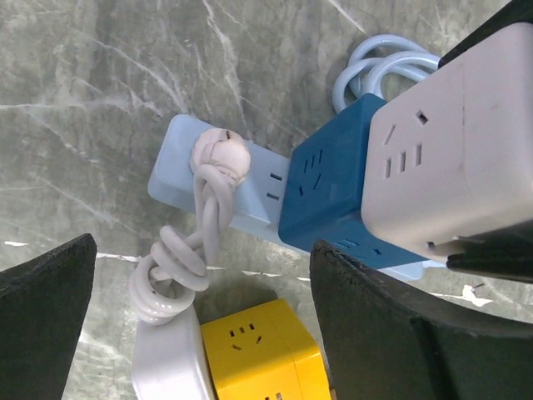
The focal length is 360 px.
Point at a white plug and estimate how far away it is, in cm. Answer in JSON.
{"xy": [469, 162], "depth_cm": 9.6}
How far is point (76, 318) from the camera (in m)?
0.13
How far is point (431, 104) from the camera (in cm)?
11.7
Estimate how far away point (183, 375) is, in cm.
15.5
